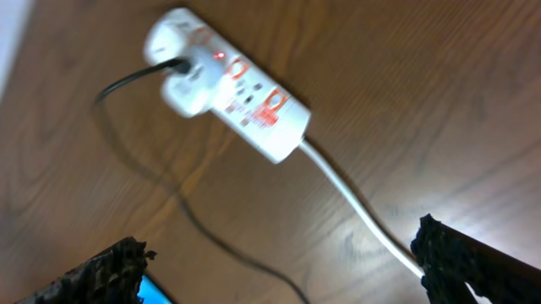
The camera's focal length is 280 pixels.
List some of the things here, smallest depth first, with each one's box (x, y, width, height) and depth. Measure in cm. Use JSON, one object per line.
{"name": "white power adapter", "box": [161, 46, 64, 72], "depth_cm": 27.6}
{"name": "white power strip", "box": [145, 8, 165, 155], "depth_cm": 29.2}
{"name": "black cable", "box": [94, 58, 216, 246], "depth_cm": 39.2}

